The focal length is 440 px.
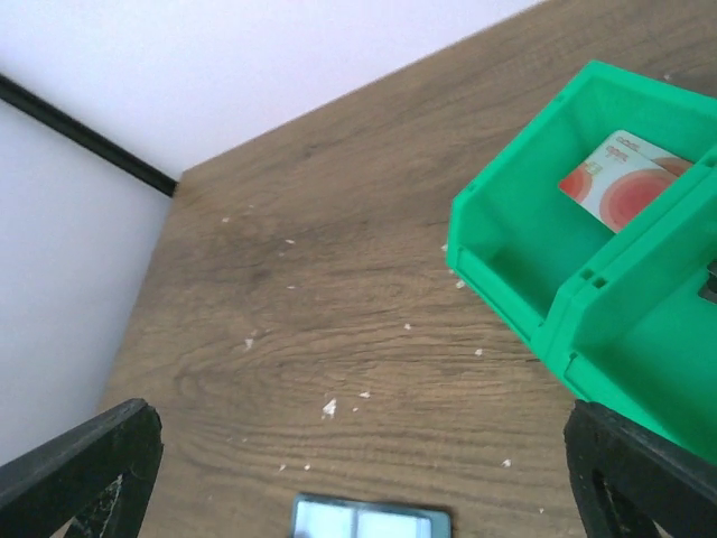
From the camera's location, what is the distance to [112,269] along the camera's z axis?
824 millimetres

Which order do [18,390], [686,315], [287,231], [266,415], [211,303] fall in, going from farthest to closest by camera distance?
1. [18,390]
2. [211,303]
3. [287,231]
4. [266,415]
5. [686,315]

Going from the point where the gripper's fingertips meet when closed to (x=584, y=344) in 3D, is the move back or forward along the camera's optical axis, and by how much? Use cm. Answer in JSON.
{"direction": "forward", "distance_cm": 18.1}

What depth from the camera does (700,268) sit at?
11.17 inches

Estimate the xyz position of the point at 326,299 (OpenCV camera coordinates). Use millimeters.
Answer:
(-33, 35, 492)

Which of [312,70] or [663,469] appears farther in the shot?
[312,70]

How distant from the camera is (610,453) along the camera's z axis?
79 mm

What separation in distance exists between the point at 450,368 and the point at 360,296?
133 millimetres

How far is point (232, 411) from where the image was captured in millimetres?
510

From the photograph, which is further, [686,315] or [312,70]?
[312,70]

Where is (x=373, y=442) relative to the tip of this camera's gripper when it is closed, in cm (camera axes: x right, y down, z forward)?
(1.4, 11.8, 28.9)

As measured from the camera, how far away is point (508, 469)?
1.022ft

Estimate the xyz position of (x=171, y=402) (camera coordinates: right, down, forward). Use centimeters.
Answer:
(-25.1, 18.2, 59.1)

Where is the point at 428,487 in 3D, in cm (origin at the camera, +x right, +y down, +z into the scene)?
(5.7, 17.1, 34.0)

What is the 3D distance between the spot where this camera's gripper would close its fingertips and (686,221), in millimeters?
232

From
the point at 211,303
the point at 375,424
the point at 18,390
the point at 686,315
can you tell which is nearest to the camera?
the point at 686,315

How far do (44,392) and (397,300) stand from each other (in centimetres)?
64.1

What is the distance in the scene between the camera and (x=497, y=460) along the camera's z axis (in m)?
0.318

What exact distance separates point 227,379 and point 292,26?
1.489 feet

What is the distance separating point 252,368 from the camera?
520mm

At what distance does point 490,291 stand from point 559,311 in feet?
0.255

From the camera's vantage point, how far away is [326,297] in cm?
49.4

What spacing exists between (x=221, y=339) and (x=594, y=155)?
0.475 m

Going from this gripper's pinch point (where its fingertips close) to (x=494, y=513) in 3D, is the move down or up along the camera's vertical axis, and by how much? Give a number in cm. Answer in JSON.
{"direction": "down", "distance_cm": 13.8}

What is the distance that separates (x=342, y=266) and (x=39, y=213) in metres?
0.585

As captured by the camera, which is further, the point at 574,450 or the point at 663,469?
the point at 574,450

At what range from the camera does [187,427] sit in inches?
21.62
